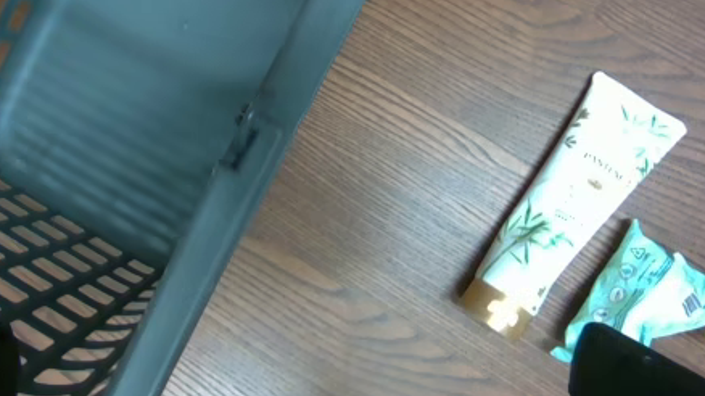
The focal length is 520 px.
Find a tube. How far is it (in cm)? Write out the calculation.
Location: (623, 134)
Opposite edges: (496, 331), (641, 99)
Apparent size = √((641 - 496)² + (331 - 99)²) = 274 px
Real size ≈ 21.2 cm
Depth = focal length · real size / apparent size = 520 · 21.2 / 274 = 40.2 cm
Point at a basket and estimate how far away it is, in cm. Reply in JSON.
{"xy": [57, 36], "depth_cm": 46.4}
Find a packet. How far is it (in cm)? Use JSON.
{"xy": [655, 297], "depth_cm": 36.6}
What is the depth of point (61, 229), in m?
0.415
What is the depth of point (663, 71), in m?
0.405
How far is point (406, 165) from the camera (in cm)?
42.7
